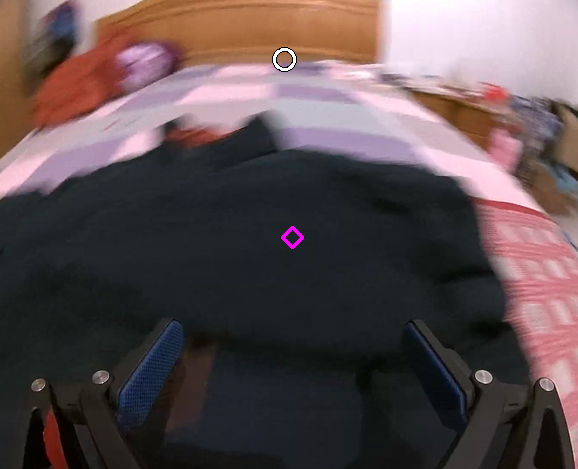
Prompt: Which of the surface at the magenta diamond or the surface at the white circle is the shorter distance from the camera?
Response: the surface at the magenta diamond

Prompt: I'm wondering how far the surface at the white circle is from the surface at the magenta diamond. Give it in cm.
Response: 163.6 centimeters

